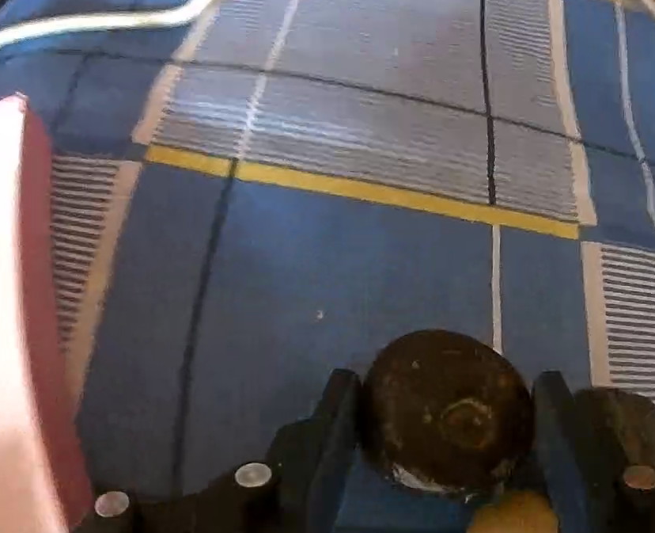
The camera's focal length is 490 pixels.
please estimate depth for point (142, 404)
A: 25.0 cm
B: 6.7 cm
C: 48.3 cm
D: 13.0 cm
D: 13.0 cm

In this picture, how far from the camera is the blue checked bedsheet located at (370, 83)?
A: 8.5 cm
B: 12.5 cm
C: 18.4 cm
C: 18.4 cm

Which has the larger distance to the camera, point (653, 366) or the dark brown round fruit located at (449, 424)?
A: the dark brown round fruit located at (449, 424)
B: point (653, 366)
B: point (653, 366)

